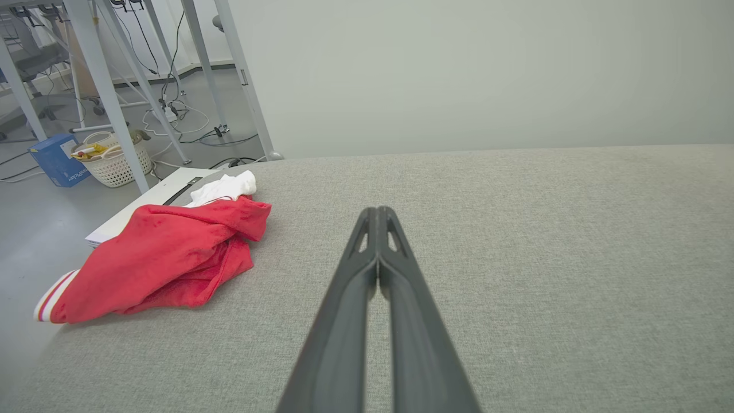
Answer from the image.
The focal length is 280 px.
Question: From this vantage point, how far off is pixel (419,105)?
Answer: I'd estimate 0.636 m.

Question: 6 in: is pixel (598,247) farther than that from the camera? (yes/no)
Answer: Yes.

